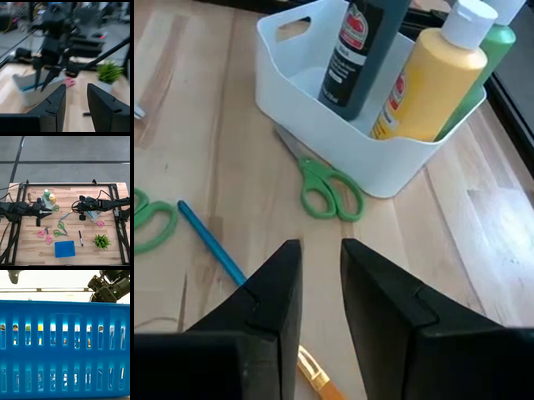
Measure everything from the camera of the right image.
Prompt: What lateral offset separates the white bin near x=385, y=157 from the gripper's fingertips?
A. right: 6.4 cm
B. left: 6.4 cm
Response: A

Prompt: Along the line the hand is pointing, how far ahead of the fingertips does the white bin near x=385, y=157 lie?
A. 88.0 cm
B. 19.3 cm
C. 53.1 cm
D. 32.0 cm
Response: B

